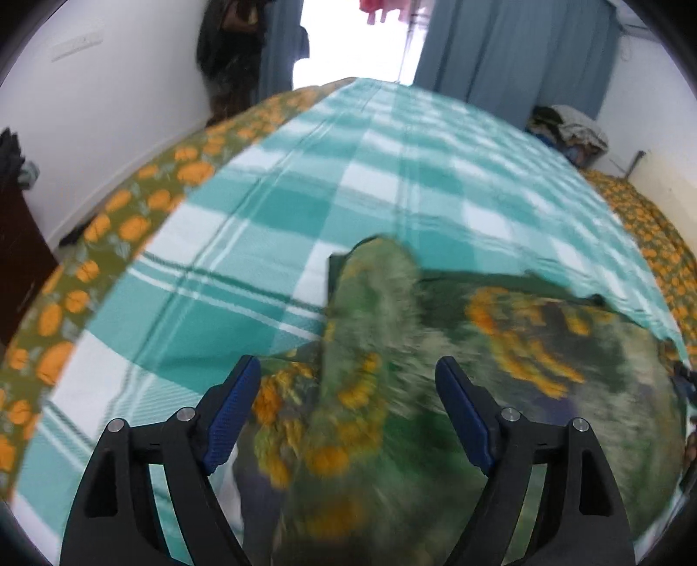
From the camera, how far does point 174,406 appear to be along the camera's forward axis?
14.2 cm

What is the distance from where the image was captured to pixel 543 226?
34.4cm

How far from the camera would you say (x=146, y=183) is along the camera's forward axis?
0.24 m

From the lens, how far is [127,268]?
18.6 centimetres

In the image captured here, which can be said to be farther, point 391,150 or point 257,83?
point 257,83

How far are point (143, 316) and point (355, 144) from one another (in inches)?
14.51

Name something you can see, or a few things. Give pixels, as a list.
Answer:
- orange-flowered green bedspread (87, 270)

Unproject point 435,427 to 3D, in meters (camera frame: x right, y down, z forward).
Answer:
(0.048, 0.070, 0.121)

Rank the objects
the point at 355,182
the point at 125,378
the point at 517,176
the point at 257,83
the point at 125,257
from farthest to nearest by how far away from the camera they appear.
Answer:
the point at 257,83
the point at 517,176
the point at 355,182
the point at 125,257
the point at 125,378

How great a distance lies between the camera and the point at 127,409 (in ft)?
0.43

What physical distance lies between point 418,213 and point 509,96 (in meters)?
2.17

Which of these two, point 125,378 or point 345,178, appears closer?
point 125,378

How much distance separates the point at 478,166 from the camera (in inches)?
16.99

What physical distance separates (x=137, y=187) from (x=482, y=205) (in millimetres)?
454

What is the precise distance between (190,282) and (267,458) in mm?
155

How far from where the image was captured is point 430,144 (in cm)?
44.7

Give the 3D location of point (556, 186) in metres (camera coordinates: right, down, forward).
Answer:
(0.629, -0.319, 0.560)

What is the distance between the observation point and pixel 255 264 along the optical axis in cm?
21.6
